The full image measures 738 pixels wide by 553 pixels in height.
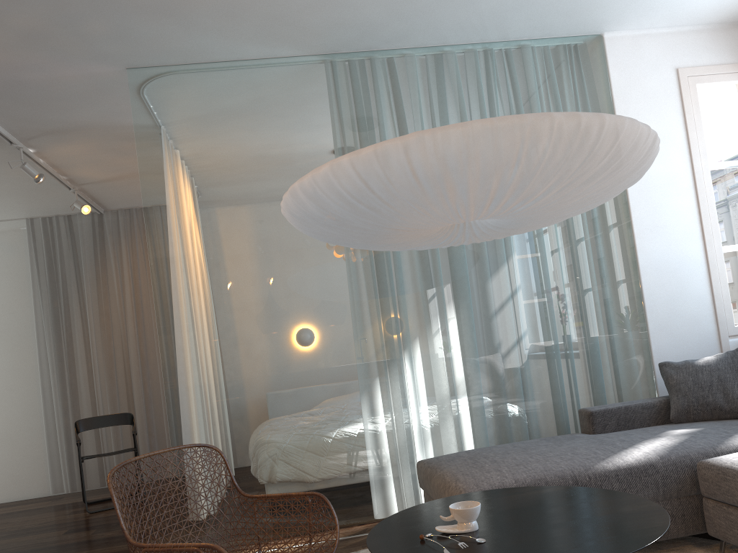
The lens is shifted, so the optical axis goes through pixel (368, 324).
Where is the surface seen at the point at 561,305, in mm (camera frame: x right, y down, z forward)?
(1149, -112, 3813)

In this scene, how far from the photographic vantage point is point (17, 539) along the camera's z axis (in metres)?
4.66

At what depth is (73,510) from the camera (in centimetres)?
551

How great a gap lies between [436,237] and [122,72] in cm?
222

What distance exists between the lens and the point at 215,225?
360 centimetres

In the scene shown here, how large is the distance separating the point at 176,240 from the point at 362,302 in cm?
110

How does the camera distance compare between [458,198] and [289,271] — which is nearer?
[458,198]

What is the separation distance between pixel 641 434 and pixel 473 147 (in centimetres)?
193

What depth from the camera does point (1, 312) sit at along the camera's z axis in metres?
6.56

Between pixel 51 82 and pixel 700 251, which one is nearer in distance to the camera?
pixel 51 82

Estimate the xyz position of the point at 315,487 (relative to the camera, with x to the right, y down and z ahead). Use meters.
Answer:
(-0.30, 0.92, 3.58)

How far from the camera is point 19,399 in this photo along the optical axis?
257 inches

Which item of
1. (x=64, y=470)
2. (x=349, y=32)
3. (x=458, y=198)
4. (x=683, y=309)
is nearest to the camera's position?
(x=458, y=198)

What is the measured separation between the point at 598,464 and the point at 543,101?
7.55 feet

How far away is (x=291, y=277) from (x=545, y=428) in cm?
173

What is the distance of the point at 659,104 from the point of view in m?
3.97

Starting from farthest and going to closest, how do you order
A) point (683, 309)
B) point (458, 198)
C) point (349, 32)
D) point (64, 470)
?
point (64, 470) → point (683, 309) → point (349, 32) → point (458, 198)

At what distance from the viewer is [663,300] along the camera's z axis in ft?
12.8

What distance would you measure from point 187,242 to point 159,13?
116 centimetres

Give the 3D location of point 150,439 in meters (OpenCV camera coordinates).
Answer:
(-2.16, 1.14, 6.31)

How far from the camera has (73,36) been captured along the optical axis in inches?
126

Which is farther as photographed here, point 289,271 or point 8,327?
point 8,327

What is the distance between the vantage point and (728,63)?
4.05m
